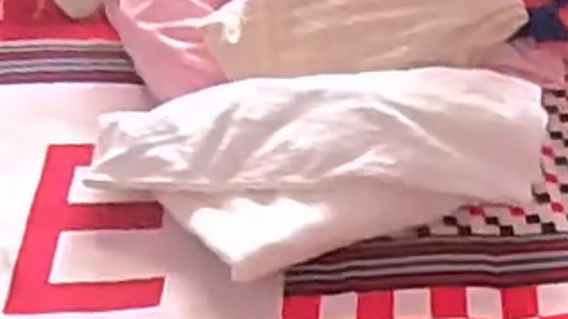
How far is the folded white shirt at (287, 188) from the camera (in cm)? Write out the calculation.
Edges: (93, 188), (524, 80)
Physical span: about 32.9 cm
Apparent span = sqrt((524 - 93)^2 + (188 - 80)^2) = 444 px
Focal length: about 1040 px
Depth = focal length * physical span / apparent span = 1040 * 32.9 / 444 = 77.1 cm
